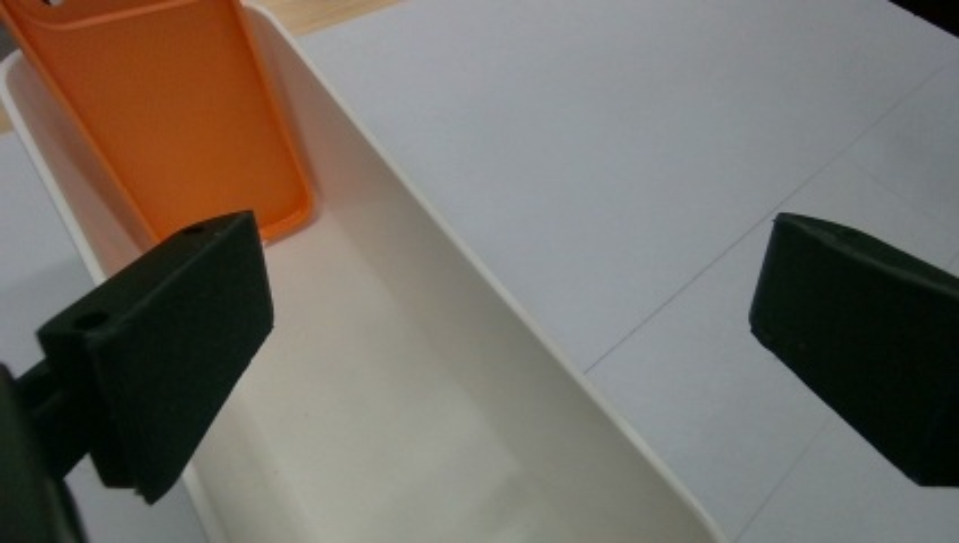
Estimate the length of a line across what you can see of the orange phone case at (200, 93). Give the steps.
True size: about 7.4 cm
Opposite edges: (86, 138), (263, 70)
Apparent size = sqrt((263 - 86)^2 + (138 - 70)^2) = 190 px
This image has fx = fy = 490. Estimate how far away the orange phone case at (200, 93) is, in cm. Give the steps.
Distance from the camera = focal length * true size / apparent size = 490 * 7.4 / 190 = 19.1 cm
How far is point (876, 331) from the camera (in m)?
0.067
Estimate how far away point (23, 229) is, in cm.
24.2
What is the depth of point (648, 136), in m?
0.332
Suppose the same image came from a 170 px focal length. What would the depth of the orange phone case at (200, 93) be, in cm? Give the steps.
Distance from the camera = focal length * true size / apparent size = 170 * 7.4 / 190 = 6.6 cm
